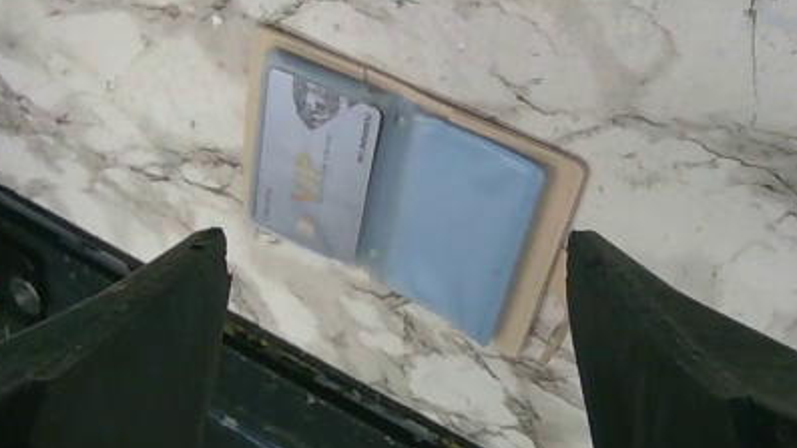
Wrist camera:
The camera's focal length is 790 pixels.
Knock the blue card near (462, 221) into the grey card near (312, 155): which way does the grey card near (312, 155) go on camera, right or left?
left
If the camera were centred on the blue card near (462, 221) and should pan to centre the grey card near (312, 155), which pan direction would be an error, left or right?
right
